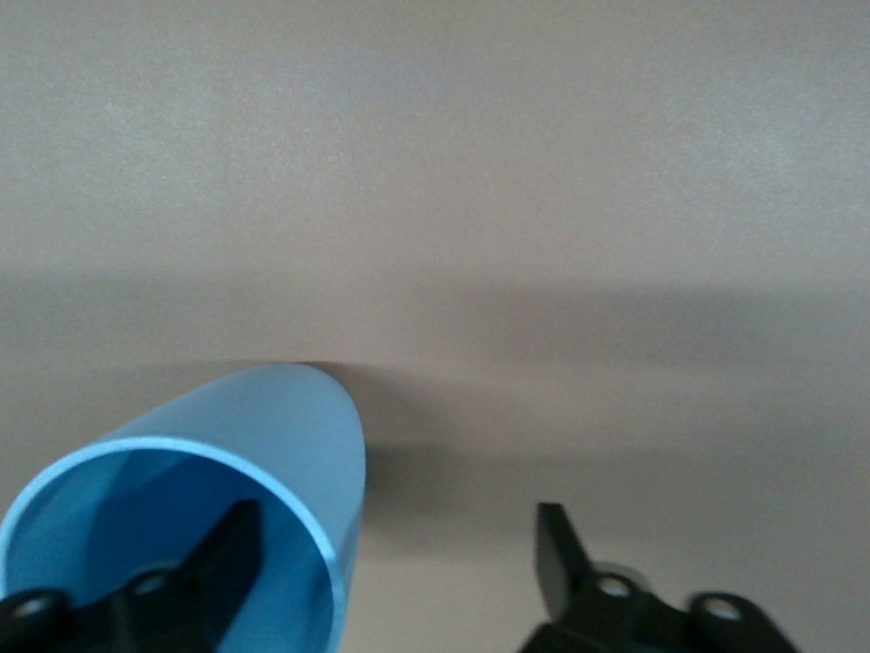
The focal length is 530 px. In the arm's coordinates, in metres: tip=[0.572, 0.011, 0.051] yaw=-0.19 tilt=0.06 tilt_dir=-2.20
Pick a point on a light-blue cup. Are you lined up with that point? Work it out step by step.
Light-blue cup: at (269, 434)
Spot straight below the gripper: (415, 447)
Offset right in the image: about -0.029 m
Offset up in the image: about 0.040 m
Image right, in the arm's axes = (cos(yaw), sin(yaw)) = (cos(-0.19), sin(-0.19)) = (0.982, -0.189)
Image up, in the arm's axes = (-sin(yaw), cos(yaw)) = (0.189, 0.982)
Move = offset right * image right + offset up * image up = -0.029 * (0.982, -0.189) + 0.040 * (0.189, 0.982) = (-0.021, 0.045) m
New position = tip + move = (0.572, 0.011) + (-0.021, 0.045) = (0.551, 0.056) m
Length of the move = sqrt((-0.021)^2 + 0.045^2) = 0.050 m
Lined up (within 0.02 m)? 0.050 >= 0.02, so no
